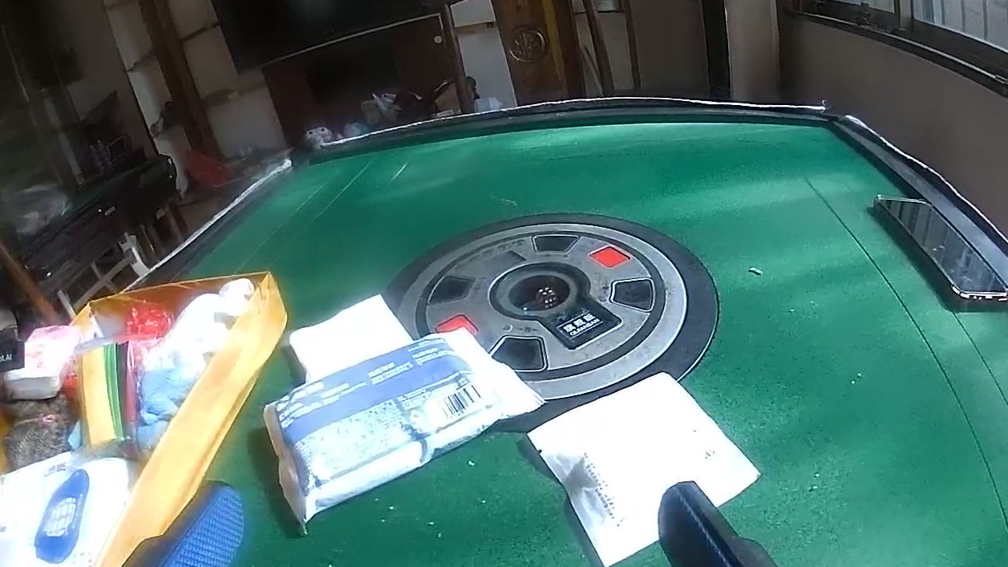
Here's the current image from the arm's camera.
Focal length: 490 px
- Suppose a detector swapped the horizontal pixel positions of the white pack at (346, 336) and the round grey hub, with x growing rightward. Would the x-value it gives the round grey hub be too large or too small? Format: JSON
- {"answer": "too small"}
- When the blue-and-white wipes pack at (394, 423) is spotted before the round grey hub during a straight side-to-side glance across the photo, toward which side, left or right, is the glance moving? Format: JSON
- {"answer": "right"}
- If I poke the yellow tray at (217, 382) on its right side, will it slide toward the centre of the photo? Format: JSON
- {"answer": "no"}
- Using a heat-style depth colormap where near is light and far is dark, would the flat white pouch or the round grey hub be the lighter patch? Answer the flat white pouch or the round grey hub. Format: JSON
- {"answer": "the flat white pouch"}
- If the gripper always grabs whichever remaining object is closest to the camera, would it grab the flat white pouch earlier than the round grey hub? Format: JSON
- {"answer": "yes"}
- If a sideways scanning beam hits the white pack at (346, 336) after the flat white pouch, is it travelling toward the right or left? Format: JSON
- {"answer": "left"}
